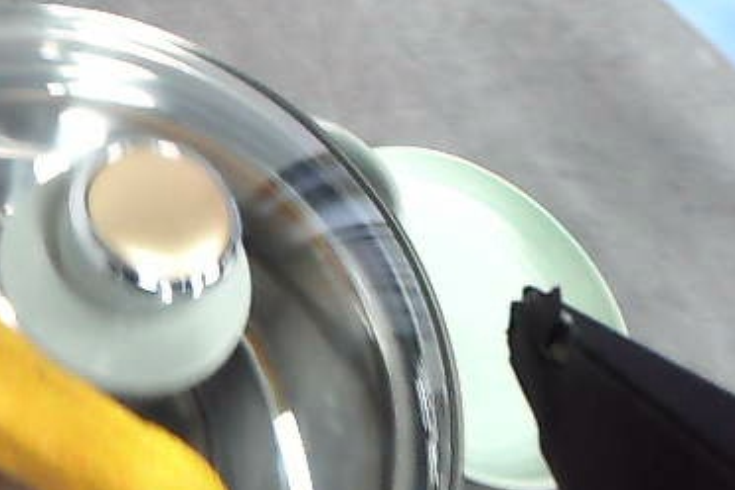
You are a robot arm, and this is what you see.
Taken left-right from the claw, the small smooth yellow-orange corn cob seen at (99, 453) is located 0.044m left.
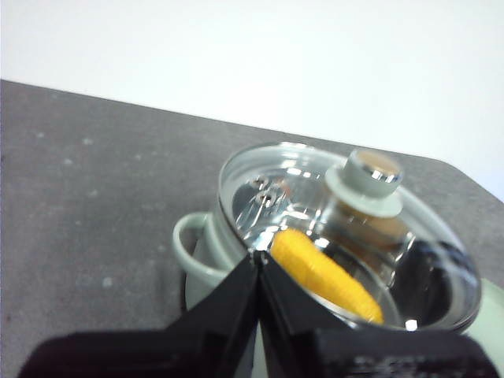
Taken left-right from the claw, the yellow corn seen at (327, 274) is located 0.060m right.
